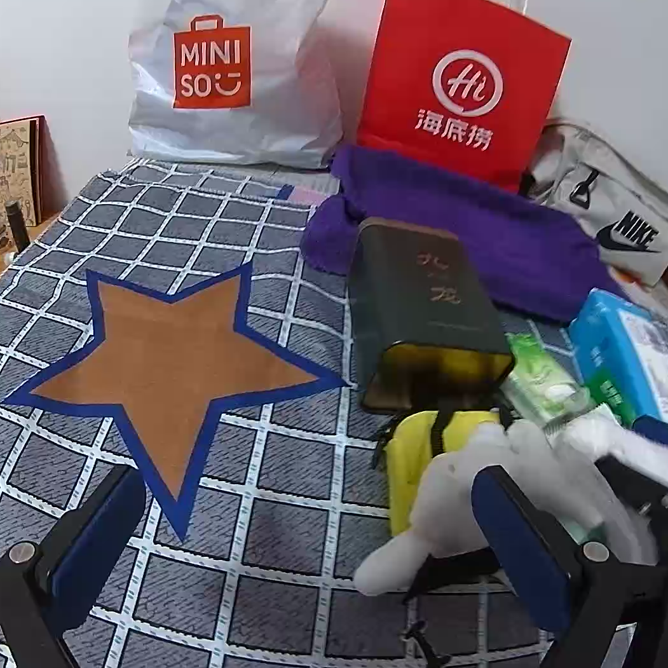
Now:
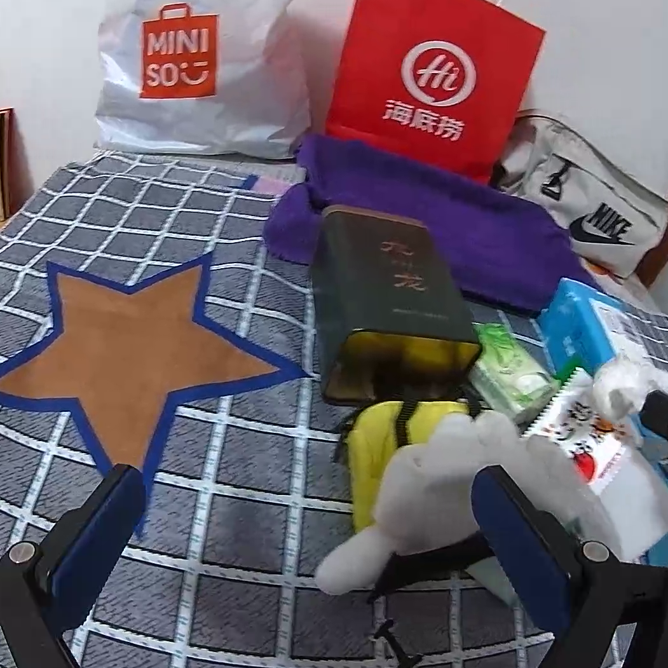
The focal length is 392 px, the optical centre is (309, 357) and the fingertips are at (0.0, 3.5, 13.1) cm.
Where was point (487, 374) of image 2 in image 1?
[518, 384]
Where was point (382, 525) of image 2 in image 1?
[418, 529]
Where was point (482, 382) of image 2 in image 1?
[514, 392]
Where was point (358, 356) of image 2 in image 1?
[396, 366]
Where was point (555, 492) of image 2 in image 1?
[582, 499]
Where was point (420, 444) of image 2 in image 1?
[454, 452]
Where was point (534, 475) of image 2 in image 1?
[554, 480]
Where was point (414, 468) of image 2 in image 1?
[448, 474]
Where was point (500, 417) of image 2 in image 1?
[531, 426]
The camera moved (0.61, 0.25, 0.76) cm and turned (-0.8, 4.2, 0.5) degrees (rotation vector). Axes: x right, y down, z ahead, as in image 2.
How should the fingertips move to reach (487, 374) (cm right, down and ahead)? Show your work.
Same point in image 1: (518, 384)
Lens distortion: too large to triangulate
Depth by eye ≈ 23.5 cm
Right of the camera ≈ 11.5 cm
Down from the camera ≈ 1.1 cm
Offset = (right, down, depth) - fingertips = (11.5, 1.1, 23.5) - (0.0, 3.5, 13.1) = (11.5, -2.4, 10.4) cm
Would the fingertips close on that exact spot? no
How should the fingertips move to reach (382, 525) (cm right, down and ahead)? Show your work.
Same point in image 1: (418, 529)
Lens distortion: too large to triangulate
Depth by eye ≈ 14.3 cm
Right of the camera ≈ 2.9 cm
Down from the camera ≈ 6.7 cm
Offset = (right, down, depth) - fingertips = (2.9, 6.7, 14.3) - (0.0, 3.5, 13.1) = (2.9, 3.2, 1.2) cm
Would the fingertips close on that exact spot? no
